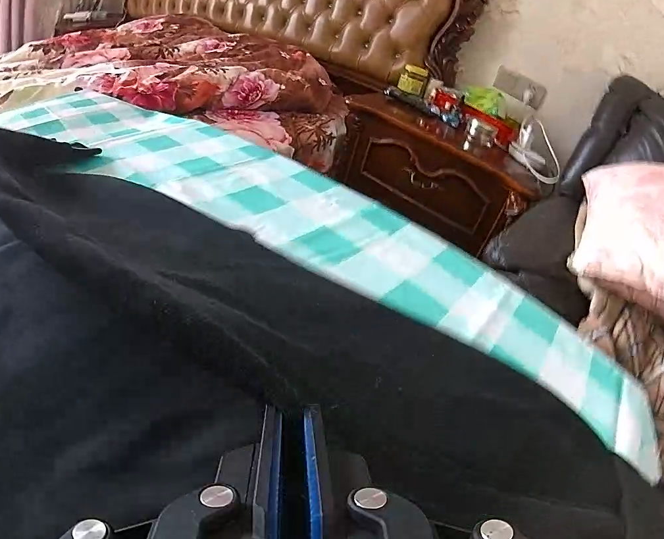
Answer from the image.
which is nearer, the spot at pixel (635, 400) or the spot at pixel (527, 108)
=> the spot at pixel (635, 400)
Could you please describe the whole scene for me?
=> A gripper is positioned over a dark cloth lying on a checked covering, in what looks like a bedroom. Behind it are a bed with floral bedding and a tufted headboard, and a wooden nightstand with assorted small items on top. A dark leather-like seat with a cushion on it is at the right.
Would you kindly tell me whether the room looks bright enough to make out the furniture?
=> Yes, the room is lit well enough to see the furniture clearly.
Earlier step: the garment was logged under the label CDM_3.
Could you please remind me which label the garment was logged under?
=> CDM_3
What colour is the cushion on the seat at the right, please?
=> Light pink
